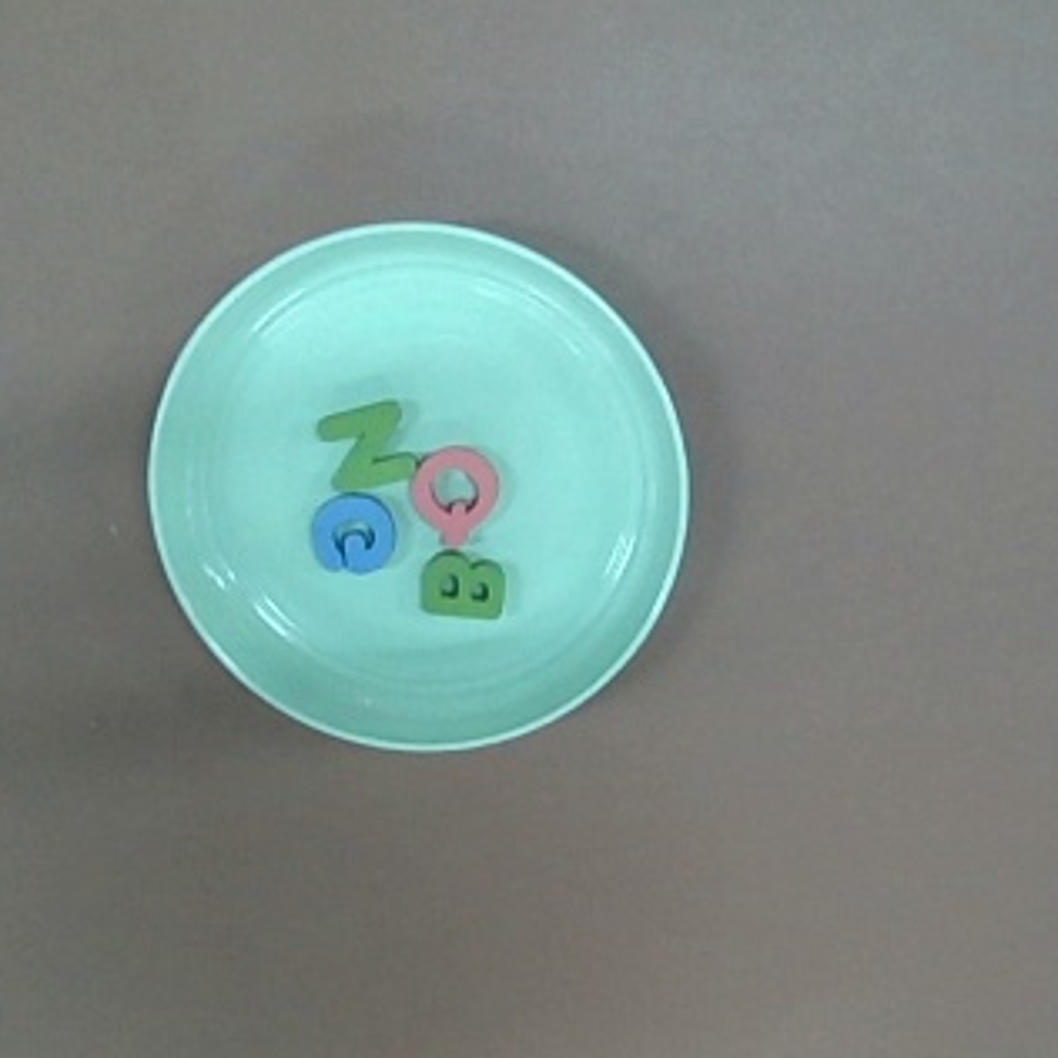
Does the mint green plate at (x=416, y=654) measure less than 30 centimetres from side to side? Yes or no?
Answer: Yes
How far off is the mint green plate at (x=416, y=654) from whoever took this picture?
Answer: Approx. 20.4 inches
